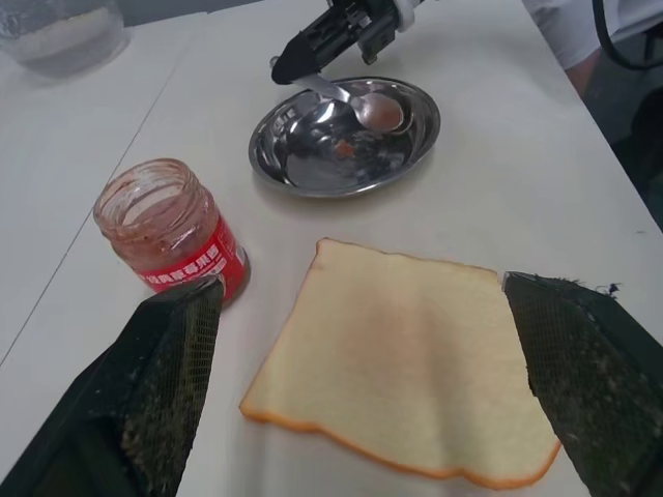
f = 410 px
more distant: point x=472, y=288 or point x=401, y=204 - point x=401, y=204
camera range to the bread slice at pixel x=409, y=369 - 18.9 centimeters
nearest pick (point x=351, y=140, point x=115, y=37) - point x=351, y=140
point x=234, y=295 observed depth - 24.4 centimeters
point x=430, y=98 distance from lens - 29.7 centimeters
